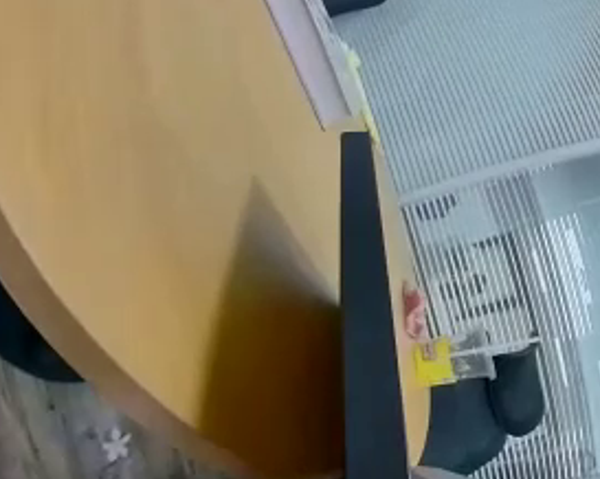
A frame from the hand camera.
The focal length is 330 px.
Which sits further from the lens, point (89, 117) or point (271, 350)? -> point (271, 350)
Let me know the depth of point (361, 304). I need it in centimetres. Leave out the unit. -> 10.1
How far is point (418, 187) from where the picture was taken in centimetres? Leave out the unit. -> 100.6
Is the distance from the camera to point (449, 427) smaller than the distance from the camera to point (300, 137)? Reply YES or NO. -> NO
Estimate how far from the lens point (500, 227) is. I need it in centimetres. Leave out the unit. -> 90.7
